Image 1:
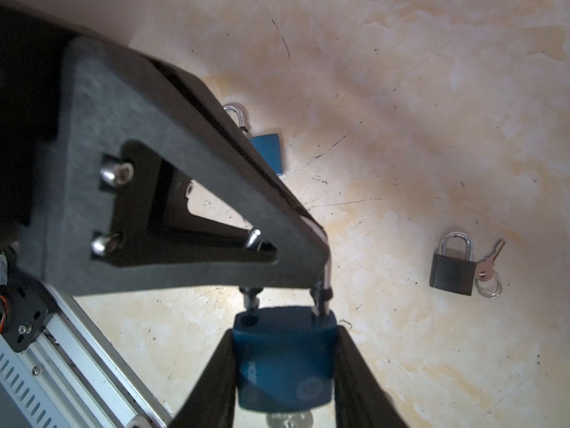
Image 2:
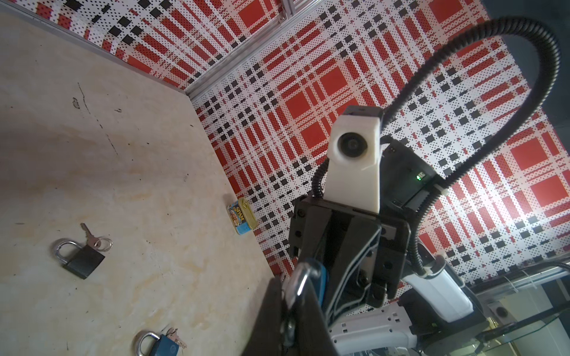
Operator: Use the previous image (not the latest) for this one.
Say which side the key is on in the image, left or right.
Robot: right
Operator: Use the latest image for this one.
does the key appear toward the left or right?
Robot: left
